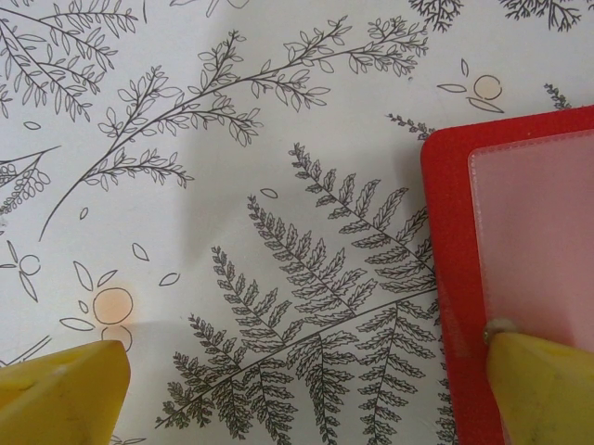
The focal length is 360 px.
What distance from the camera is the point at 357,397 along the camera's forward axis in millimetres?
100

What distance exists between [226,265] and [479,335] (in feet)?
0.232

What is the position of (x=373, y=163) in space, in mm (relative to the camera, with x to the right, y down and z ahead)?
(21, -17, 103)

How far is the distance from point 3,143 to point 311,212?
4.01 inches

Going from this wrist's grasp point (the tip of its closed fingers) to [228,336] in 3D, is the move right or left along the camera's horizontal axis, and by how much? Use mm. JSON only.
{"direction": "left", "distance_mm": 22}

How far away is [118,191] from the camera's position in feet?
0.361

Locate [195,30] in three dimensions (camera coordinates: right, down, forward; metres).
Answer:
(-0.032, -0.059, 0.110)

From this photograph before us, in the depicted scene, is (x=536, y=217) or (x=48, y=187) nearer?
(x=536, y=217)

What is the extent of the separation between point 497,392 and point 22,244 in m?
0.143

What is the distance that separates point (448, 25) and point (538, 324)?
8.6 centimetres

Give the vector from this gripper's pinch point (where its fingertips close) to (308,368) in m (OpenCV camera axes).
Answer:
(0.001, 0.007, 0.008)

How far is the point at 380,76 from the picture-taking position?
104mm

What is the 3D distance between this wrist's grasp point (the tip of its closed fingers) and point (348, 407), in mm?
21

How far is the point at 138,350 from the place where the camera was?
0.350ft

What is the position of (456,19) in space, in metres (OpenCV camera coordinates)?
(0.045, -0.058, 0.102)

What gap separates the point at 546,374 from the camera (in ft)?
0.237

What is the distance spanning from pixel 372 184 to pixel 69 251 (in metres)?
0.094

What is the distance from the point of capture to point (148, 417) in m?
0.105

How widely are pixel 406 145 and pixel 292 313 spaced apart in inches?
2.27

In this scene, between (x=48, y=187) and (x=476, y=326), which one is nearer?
(x=476, y=326)

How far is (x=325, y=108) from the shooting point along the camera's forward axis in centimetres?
10.5

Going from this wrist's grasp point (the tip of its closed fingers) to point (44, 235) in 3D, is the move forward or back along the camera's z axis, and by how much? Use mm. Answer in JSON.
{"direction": "forward", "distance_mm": 18}

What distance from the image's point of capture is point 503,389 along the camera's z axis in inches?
3.43

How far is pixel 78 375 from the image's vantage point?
0.249 ft
